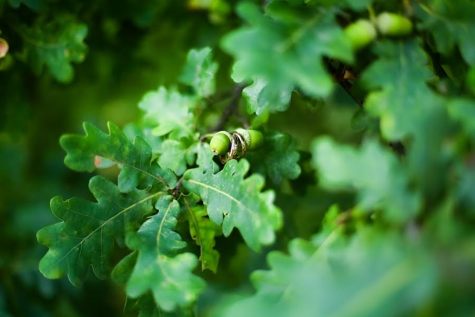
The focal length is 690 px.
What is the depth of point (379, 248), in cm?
34.5
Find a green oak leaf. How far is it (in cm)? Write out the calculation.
Pixel: (408, 108)
Endpoints: (385, 40), (438, 194)
Span in the image = sqrt((438 - 385)^2 + (194 - 40)^2) = 163 px
Real span: about 9.1 cm
Depth = focal length * real span / span in the image = 690 * 9.1 / 163 = 38.5 cm
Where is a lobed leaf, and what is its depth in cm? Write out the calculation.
Pixel: (90, 230)
Endpoints: (41, 272), (145, 190)
Span in the image = sqrt((145 - 41)^2 + (272 - 190)^2) = 132 px
Real span: about 8.6 cm
Depth = focal length * real span / span in the image = 690 * 8.6 / 132 = 45.0 cm
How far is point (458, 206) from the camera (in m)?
0.347
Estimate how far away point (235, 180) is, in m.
0.439
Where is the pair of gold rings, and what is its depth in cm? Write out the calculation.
Pixel: (235, 147)
Endpoints: (225, 162), (241, 135)
Span in the image = sqrt((241 - 225)^2 + (162 - 135)^2) = 31 px
Real span: about 2.2 cm
Depth = focal length * real span / span in the image = 690 * 2.2 / 31 = 49.0 cm
